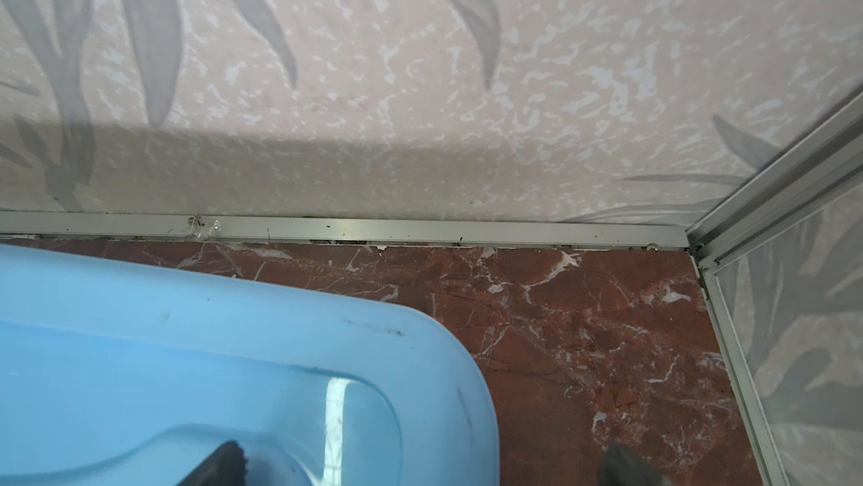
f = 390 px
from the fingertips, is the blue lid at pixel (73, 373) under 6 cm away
No.
